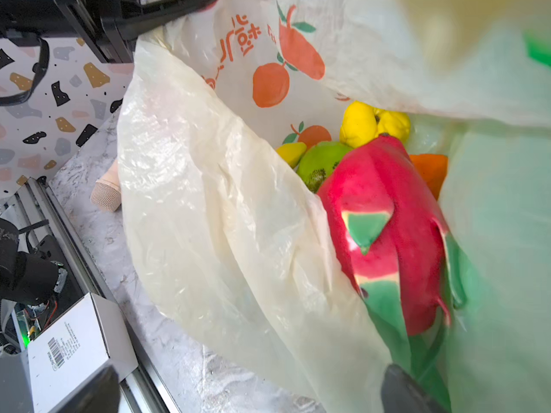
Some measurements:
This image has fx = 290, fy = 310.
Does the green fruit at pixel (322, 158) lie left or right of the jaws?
right

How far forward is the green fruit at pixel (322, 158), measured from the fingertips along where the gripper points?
around 21.6 cm

